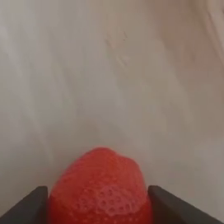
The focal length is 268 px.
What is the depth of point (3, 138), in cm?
12.3
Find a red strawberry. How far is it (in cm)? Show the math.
Pixel: (99, 198)
Edges: (53, 186), (151, 214)
Span in the image = √((151 - 53)² + (214 - 186)²) = 102 px
Actual span ≈ 3.6 cm
Depth = focal length · actual span / span in the image = 268 · 3.6 / 102 = 9.5 cm
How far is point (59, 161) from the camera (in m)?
0.123
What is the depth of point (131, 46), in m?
0.120
